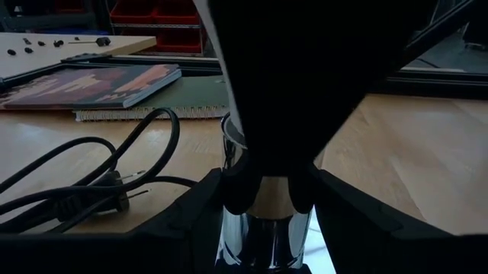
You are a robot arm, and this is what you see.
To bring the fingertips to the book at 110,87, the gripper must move 7.1 in to the left, 0.4 in up and 8.4 in forward.
